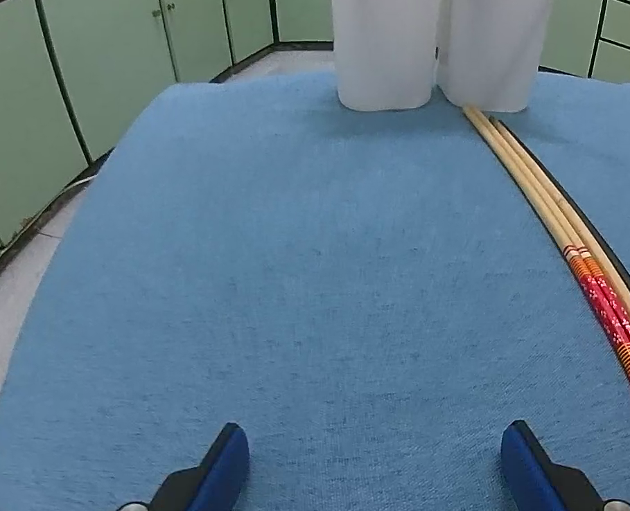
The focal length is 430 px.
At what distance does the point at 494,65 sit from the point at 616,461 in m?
0.248

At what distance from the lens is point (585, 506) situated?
0.062m

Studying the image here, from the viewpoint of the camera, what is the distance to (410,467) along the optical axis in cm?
11.0

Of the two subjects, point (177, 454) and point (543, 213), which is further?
point (543, 213)

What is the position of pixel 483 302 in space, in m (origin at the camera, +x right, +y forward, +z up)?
(0.063, 0.151, -0.017)

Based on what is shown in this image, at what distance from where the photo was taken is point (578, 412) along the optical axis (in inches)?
4.43

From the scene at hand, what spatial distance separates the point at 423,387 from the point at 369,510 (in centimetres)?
4.4

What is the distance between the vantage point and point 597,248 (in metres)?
0.158

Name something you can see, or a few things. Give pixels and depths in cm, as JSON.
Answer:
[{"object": "white two-compartment holder", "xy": [430, 25], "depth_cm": 23.4}, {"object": "blue cloth", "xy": [305, 293], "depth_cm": 16.4}]

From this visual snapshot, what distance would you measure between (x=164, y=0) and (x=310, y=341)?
1.715m

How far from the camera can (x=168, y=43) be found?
147.9cm

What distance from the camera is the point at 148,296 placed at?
174mm

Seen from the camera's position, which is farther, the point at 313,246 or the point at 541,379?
the point at 313,246

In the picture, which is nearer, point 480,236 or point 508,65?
point 480,236

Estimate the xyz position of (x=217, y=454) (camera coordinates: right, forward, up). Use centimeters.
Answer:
(-2.6, 9.7, -4.9)

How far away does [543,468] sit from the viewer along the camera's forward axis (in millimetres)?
78

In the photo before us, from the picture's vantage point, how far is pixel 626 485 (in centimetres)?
9.0

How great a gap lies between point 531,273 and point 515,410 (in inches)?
2.56
